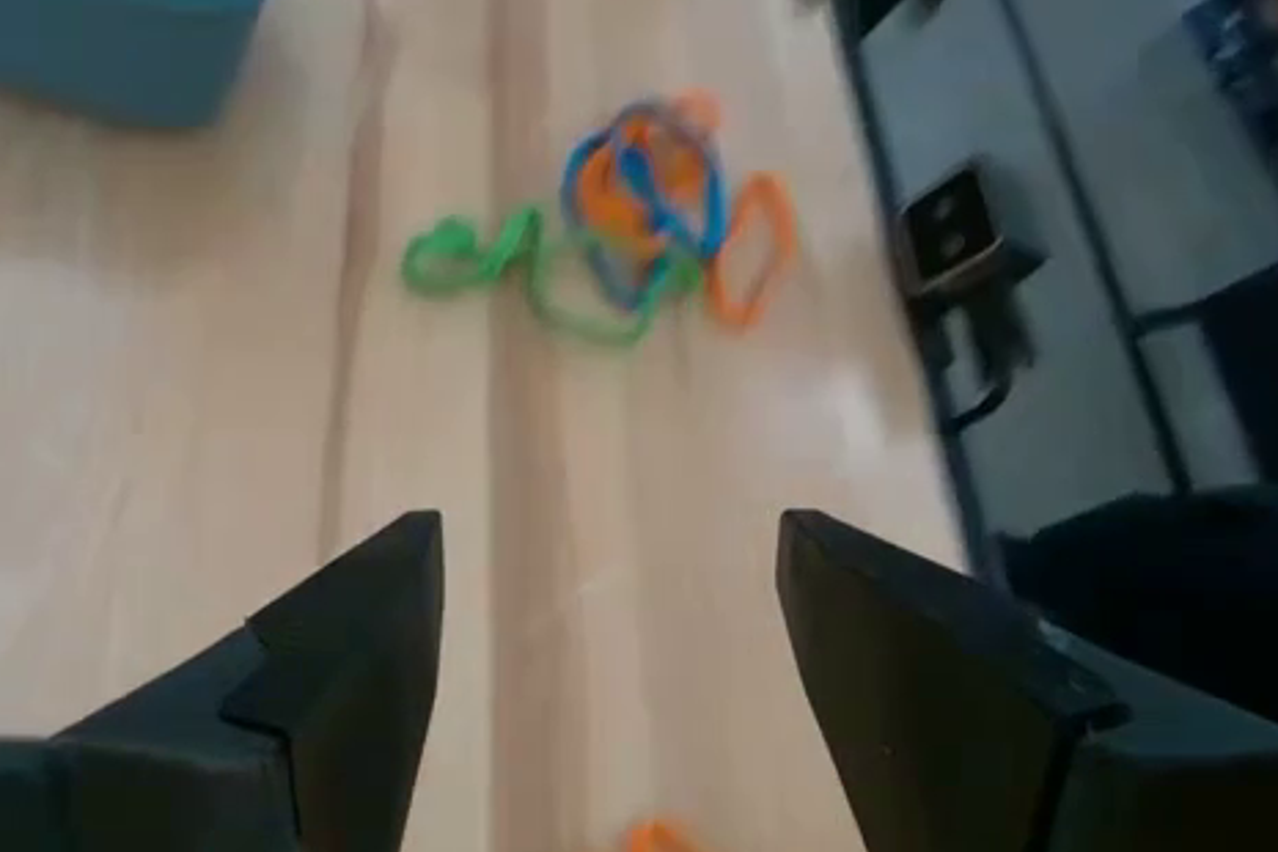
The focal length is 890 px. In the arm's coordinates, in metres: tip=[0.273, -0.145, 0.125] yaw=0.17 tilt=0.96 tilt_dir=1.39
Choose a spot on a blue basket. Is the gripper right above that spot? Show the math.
Blue basket: pixel (86, 4)
Going straight down, the gripper lands at: (336, 739)
Gap right in the image ≈ -0.091 m
Gap up in the image ≈ 0.148 m
Image right, in the arm's axes = (cos(yaw), sin(yaw)) = (cos(0.17), sin(0.17)) = (0.986, 0.169)
Image up, in the arm's axes = (-sin(yaw), cos(yaw)) = (-0.169, 0.986)
Move = gap right × image right + gap up × image up = -0.091 × (0.986, 0.169) + 0.148 × (-0.169, 0.986) = (-0.115, 0.131) m
New position = tip + move = (0.273, -0.145) + (-0.115, 0.131) = (0.158, -0.014) m
Distance to move = √((-0.115)² + 0.131²) = 0.174 m
Lined up (within 0.02 m)? 0.174 ≥ 0.02, so no
